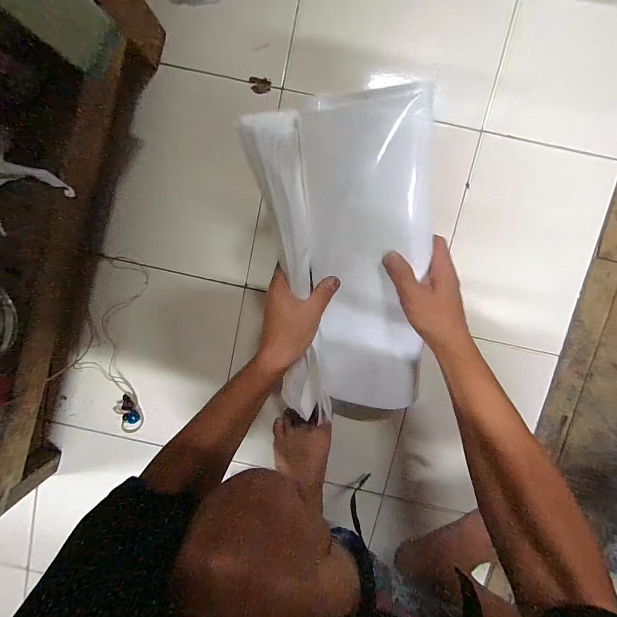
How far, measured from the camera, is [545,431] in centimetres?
51.7

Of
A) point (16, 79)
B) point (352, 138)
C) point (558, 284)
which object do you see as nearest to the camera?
point (352, 138)

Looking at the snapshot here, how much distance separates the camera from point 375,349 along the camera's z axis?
1.340 ft

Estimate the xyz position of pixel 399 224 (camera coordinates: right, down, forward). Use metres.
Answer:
(0.098, -0.090, 0.353)

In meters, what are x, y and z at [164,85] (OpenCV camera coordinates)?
(-0.223, -0.345, 0.510)

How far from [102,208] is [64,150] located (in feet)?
0.285

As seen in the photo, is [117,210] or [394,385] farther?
[117,210]

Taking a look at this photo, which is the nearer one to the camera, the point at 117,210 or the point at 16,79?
the point at 16,79

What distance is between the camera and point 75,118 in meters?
0.433

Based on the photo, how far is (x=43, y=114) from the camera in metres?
0.396

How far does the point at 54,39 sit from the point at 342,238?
0.400 m

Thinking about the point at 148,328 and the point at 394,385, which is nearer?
the point at 394,385

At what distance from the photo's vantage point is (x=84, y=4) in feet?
1.281

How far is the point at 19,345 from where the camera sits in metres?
0.417

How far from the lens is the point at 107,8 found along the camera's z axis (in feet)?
1.350

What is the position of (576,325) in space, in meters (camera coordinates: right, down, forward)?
(0.407, 0.027, 0.501)

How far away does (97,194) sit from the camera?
1.595ft

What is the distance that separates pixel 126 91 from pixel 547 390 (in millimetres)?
777

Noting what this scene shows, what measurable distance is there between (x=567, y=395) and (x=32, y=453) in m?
0.828

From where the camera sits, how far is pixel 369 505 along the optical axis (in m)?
0.563

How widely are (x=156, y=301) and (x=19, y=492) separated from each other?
13.23 inches

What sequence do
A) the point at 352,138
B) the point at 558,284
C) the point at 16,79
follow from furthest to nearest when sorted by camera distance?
the point at 558,284 → the point at 16,79 → the point at 352,138

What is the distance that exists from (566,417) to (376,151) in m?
0.505
